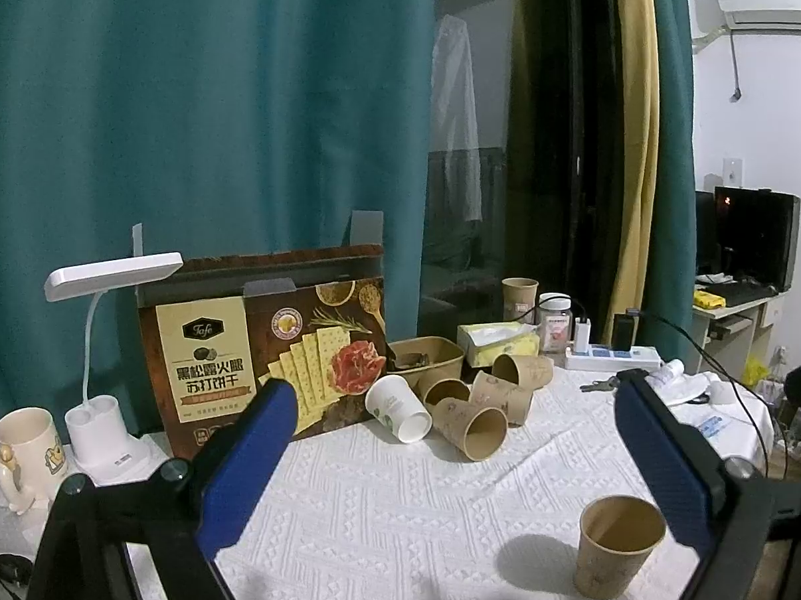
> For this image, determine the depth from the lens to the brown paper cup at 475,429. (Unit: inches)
Around 20.3 inches.
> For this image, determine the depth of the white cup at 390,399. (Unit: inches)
Around 21.1 inches.
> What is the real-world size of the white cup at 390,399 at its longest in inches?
Around 4.0 inches.
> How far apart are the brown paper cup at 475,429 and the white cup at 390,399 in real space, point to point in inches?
Around 4.8 inches.
